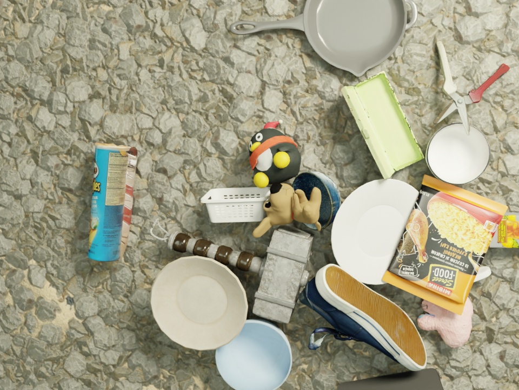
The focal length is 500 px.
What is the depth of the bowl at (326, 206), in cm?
95.5
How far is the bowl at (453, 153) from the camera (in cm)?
93.3
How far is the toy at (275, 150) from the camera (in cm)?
94.6
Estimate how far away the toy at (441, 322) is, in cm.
97.6
